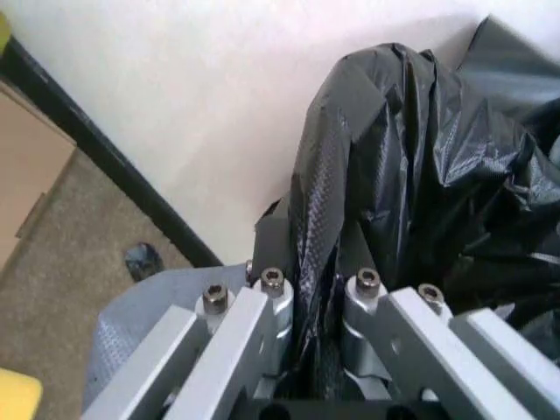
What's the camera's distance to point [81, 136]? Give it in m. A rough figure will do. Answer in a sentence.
The estimated depth of point [81, 136] from the camera is 0.42 m.
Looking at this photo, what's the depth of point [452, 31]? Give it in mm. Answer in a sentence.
Point [452, 31] appears at a camera distance of 269 mm.
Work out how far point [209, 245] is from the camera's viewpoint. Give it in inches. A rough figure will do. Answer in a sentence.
Point [209, 245] appears at a camera distance of 20 in.
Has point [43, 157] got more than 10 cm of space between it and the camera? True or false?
true
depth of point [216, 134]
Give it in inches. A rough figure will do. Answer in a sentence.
Measured from the camera, point [216, 134] is 15 in away.
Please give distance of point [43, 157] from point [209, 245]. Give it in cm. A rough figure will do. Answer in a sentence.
A straight line from point [43, 157] to point [209, 245] would be 25 cm long.
